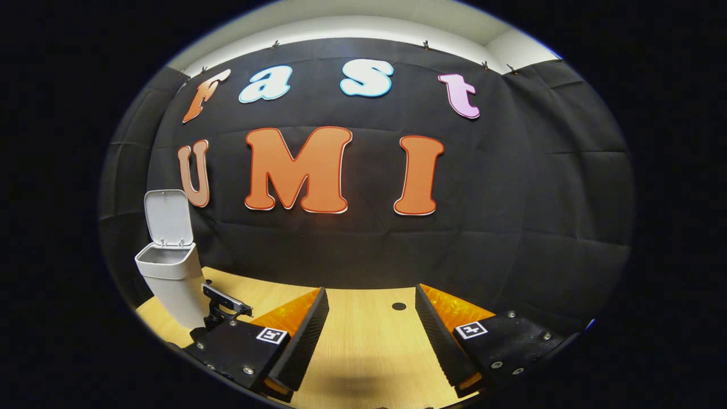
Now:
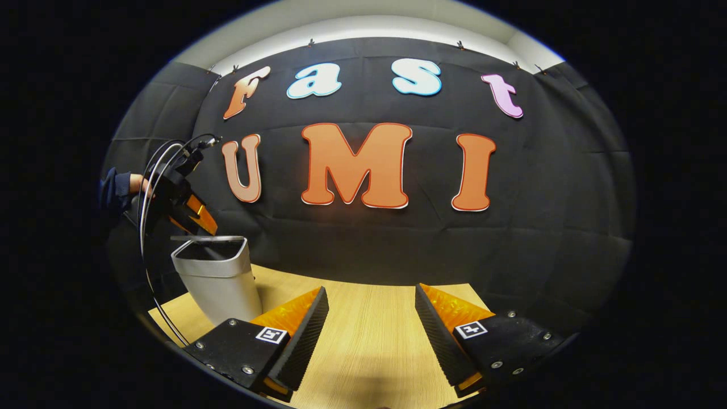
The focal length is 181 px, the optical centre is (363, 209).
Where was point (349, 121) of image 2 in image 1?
[292, 125]
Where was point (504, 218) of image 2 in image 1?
[453, 222]
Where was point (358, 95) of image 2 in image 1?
[304, 98]
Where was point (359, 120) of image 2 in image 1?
[302, 124]
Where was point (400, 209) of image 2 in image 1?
[340, 214]
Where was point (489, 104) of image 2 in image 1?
[443, 105]
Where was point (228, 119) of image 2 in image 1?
[186, 122]
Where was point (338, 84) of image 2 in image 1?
[287, 87]
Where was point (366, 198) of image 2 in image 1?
[305, 203]
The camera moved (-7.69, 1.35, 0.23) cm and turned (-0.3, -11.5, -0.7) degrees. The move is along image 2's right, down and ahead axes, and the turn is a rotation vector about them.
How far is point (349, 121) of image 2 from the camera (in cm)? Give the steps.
Match in image 1: (292, 125)
Lens distortion: too large to triangulate
Estimated depth ≈ 52.2 cm
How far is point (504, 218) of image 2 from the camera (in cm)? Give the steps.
Match in image 1: (453, 222)
Lens distortion: too large to triangulate
Estimated depth ≈ 53.0 cm
